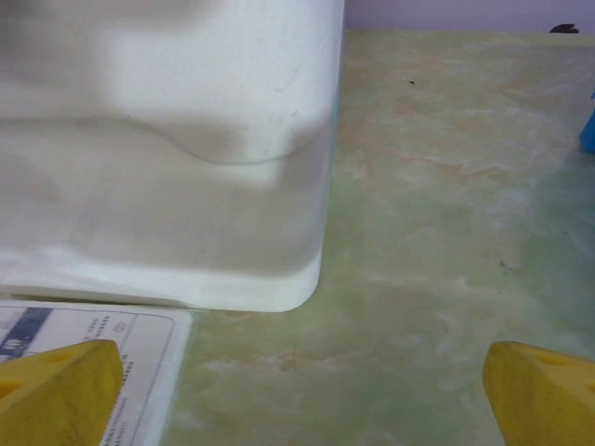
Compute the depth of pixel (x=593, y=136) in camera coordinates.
23.0 cm
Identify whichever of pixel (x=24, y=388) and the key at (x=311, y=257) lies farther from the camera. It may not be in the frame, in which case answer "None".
None
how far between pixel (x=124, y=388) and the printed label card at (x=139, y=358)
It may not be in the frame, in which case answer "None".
1.3 cm
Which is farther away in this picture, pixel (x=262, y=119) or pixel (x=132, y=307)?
pixel (x=132, y=307)
